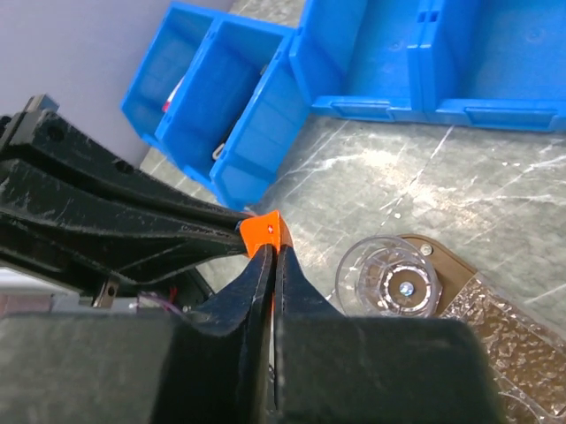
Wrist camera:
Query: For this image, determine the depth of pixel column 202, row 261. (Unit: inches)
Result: 8.2
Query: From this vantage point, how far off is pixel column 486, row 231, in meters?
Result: 0.353
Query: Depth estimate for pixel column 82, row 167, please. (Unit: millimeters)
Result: 160
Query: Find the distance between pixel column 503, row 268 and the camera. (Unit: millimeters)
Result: 339
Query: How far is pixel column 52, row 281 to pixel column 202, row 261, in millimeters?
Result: 77
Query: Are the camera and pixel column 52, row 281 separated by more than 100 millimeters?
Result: Yes
